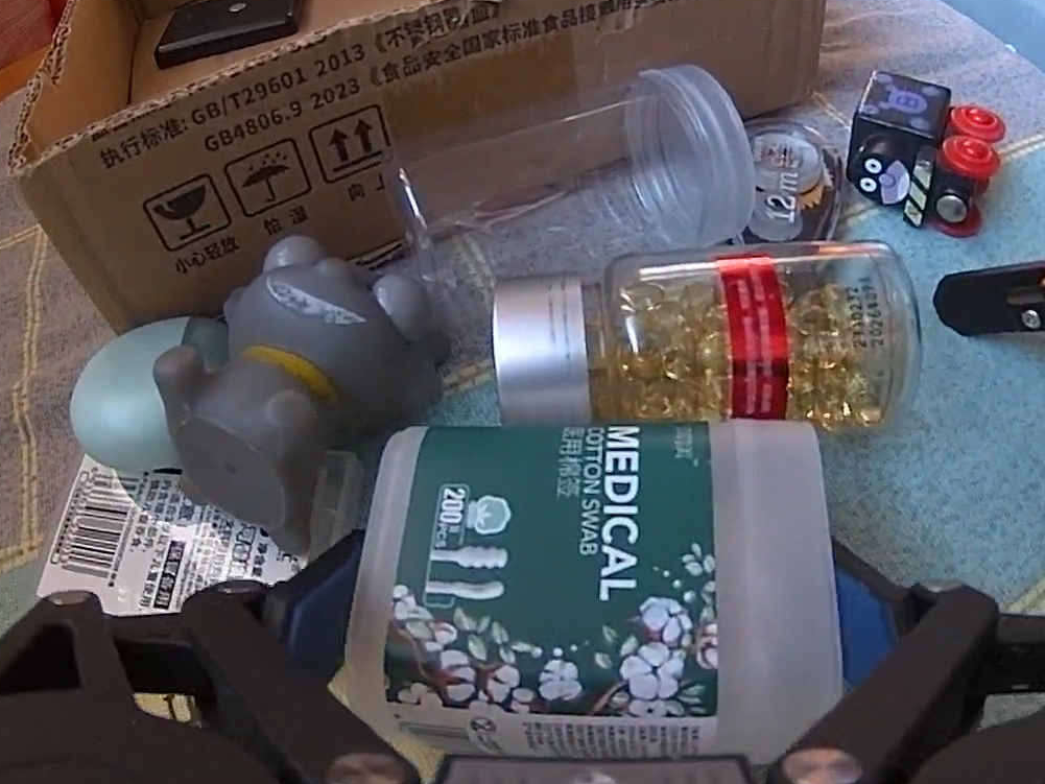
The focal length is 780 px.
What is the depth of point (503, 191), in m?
0.19
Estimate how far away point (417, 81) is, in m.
0.19
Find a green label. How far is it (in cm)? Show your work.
Location: (552, 584)
Endpoints: (395, 589), (716, 589)
Size in the image = 716 - 395 = 321 px
Real size ≈ 5.4 cm
Distance = focal length * real size / size in the image = 780 * 5.4 / 321 = 13.1 cm
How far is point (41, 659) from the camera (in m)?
0.07
